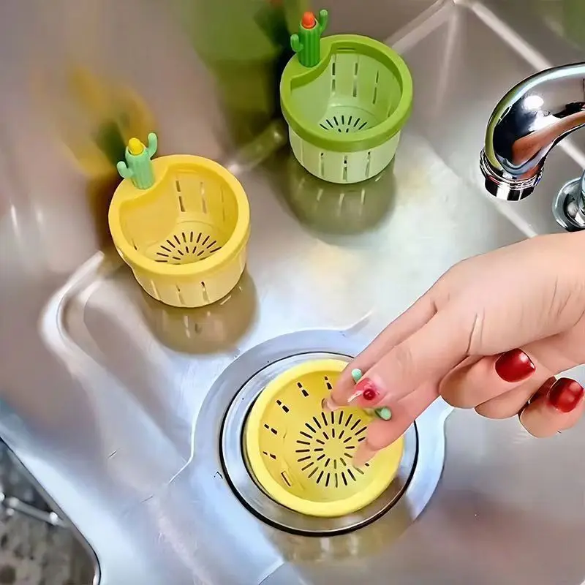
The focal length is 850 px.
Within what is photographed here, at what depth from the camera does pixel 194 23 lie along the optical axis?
2.25 feet

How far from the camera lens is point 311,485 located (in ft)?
2.34

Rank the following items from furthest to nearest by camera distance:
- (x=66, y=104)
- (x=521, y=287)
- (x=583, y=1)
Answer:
(x=583, y=1) → (x=66, y=104) → (x=521, y=287)

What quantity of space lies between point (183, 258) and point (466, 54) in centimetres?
37

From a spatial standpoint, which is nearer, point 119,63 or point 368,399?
point 368,399

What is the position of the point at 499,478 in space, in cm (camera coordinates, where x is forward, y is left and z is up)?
(72, -17, -16)

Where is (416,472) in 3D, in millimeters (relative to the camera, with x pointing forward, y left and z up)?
(719, -105, -152)

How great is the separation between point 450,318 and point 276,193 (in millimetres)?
326

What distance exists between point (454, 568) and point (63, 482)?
0.33m

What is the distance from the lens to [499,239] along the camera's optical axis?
812 millimetres

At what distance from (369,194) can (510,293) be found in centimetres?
31

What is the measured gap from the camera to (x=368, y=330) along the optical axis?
0.78 m

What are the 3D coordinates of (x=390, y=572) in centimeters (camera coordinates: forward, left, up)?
(69, -8, -23)

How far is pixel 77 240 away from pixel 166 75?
16 centimetres

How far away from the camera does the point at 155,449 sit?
72 centimetres

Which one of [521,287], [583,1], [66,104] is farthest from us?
[583,1]

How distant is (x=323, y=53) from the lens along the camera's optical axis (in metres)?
0.78

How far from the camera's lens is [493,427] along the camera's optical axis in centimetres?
74

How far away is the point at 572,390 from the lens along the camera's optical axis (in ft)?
1.93

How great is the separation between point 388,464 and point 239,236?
22cm

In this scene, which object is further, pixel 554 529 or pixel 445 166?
pixel 445 166

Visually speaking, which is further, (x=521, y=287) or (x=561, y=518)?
(x=561, y=518)

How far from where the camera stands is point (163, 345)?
0.77 meters
